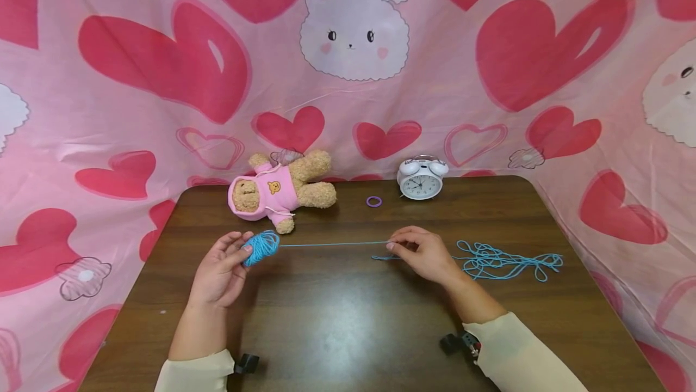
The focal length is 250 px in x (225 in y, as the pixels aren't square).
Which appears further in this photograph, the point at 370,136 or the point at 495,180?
the point at 495,180

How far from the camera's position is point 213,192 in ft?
2.424

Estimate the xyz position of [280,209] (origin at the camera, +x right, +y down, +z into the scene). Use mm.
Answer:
(-168, 41, 621)

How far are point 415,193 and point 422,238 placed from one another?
218 mm

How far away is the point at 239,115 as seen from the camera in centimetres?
50.9

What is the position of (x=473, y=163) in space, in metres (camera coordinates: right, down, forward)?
(0.334, -0.095, 0.677)

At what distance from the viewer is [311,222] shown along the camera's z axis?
2.144 ft

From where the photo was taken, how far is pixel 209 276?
0.413m

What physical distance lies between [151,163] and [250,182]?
210 mm

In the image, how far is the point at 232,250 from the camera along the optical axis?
1.634ft

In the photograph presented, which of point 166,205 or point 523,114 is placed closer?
point 523,114

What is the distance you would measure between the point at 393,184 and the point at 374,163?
10.9cm

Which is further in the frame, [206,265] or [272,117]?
[272,117]

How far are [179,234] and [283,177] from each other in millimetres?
310

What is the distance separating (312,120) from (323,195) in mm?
186

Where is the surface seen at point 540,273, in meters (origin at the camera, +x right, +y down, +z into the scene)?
(0.413, 0.187, 0.544)

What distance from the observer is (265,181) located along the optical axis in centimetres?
62.3

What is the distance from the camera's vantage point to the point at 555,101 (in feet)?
1.732

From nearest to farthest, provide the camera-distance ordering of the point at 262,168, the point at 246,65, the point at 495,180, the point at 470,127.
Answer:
the point at 246,65
the point at 470,127
the point at 262,168
the point at 495,180

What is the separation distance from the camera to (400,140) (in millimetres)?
580

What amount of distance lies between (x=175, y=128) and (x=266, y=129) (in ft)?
0.634

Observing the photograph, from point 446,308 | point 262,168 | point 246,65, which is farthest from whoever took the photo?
point 262,168

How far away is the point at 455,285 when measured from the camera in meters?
0.411
